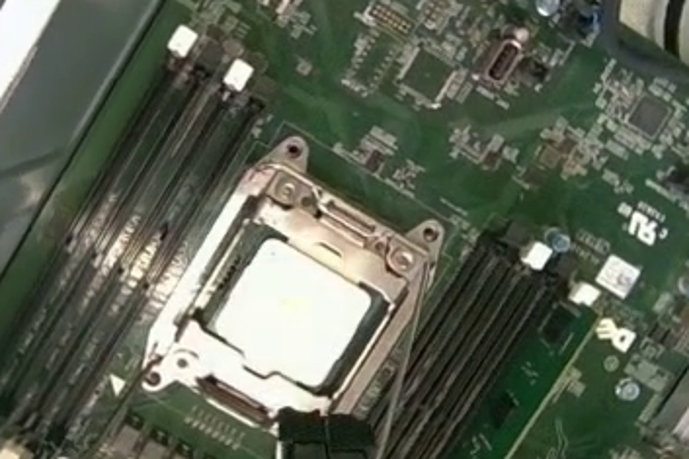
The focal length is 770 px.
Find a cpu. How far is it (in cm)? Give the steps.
Location: (285, 309)
Endpoints: (253, 371), (324, 265)
Apparent size = sqrt((324 - 253)^2 + (371 - 265)^2) = 128 px
Actual size ≈ 4.5 cm
Depth = focal length * actual size / apparent size = 770 * 4.5 / 128 = 27.1 cm
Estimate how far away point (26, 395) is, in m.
0.272
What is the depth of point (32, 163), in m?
0.221
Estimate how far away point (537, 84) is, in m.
0.271
